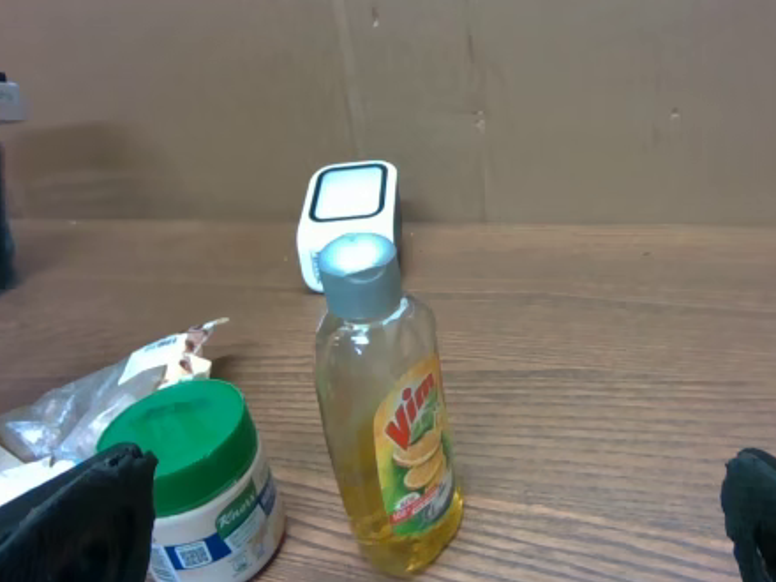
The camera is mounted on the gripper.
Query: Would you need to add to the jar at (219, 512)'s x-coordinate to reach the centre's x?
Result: yes
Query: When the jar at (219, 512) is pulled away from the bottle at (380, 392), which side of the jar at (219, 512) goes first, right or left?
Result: left
